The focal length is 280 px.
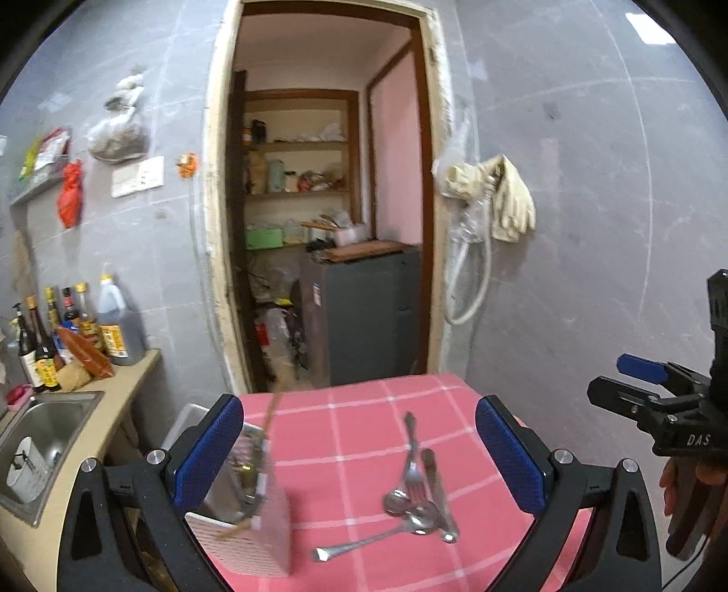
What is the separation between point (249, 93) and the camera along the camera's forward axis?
136.2 centimetres

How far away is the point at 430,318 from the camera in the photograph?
1002 millimetres

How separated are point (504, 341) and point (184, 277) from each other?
38.65 inches

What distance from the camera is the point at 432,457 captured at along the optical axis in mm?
358

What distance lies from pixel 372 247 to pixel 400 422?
100.0cm

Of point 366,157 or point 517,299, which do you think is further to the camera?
point 366,157

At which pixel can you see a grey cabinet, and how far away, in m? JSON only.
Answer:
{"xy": [364, 314], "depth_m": 1.266}

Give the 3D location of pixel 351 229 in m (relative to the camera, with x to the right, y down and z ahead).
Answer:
(-0.045, -0.472, 1.456)

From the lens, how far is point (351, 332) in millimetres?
1270

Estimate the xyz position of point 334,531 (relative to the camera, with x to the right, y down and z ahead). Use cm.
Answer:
(-3.0, 24.8, 25.6)

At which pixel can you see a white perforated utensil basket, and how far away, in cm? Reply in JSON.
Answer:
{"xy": [255, 519], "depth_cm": 15.3}

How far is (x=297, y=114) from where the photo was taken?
1665 millimetres

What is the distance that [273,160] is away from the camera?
172.3 centimetres

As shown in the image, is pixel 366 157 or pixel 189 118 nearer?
pixel 189 118

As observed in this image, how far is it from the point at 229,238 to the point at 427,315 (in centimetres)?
73.0

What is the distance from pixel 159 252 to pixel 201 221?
14.9 cm

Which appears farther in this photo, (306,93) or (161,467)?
(306,93)

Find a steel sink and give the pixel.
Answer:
[41, 437]

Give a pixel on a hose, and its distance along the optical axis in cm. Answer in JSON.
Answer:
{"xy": [487, 241], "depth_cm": 73.7}

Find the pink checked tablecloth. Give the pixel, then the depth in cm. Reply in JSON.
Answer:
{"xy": [355, 437], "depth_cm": 40.1}

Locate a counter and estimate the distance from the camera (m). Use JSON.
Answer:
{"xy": [123, 387], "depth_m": 0.476}

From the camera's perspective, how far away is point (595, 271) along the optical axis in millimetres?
481

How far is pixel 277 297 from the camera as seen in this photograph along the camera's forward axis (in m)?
1.998
